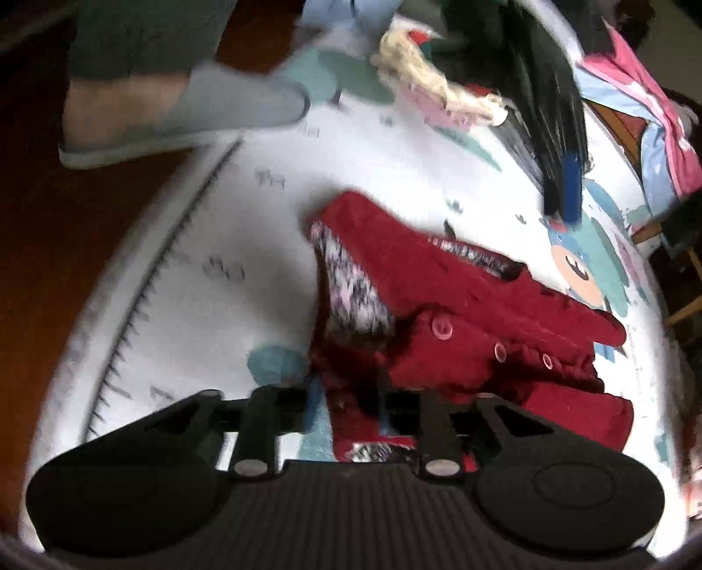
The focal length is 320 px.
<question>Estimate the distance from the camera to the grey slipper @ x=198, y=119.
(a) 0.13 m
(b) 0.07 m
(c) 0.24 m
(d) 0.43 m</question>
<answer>(c)</answer>
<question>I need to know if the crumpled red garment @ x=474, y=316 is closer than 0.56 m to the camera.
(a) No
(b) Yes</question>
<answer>(b)</answer>
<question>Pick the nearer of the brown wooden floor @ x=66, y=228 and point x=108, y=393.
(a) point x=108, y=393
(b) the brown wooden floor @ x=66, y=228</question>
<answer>(a)</answer>
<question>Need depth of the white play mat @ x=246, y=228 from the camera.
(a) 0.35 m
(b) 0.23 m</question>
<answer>(b)</answer>
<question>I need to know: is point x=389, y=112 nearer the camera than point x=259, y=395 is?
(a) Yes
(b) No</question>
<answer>(b)</answer>
